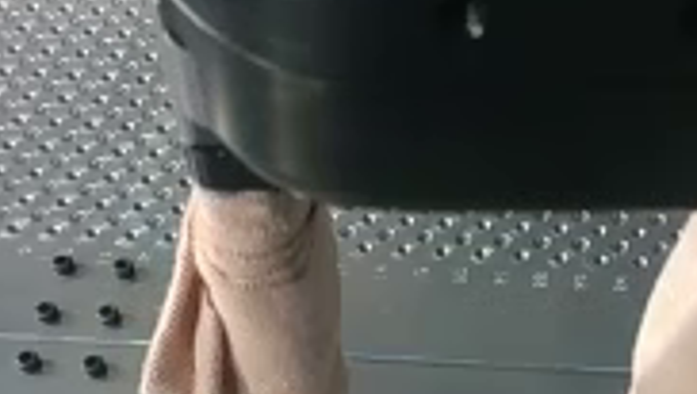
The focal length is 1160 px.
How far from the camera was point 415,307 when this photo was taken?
1.862 ft

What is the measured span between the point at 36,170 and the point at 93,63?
0.091 m

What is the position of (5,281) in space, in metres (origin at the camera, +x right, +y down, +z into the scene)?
(-0.169, 0.042, 0.588)

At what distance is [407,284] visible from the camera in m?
0.578

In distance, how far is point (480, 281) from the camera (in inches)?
22.80

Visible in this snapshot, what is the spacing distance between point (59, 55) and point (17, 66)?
0.081ft

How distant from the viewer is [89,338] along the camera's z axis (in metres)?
0.561

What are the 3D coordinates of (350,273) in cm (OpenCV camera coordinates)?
(0.1, 3.8, 58.5)

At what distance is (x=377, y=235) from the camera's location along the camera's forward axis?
23.74 inches

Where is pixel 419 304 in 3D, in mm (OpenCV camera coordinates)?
(35, 53, 570)

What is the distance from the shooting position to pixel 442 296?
0.572 m

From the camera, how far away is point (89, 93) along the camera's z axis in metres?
0.687

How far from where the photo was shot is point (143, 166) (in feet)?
2.116

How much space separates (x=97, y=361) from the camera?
1.807 ft
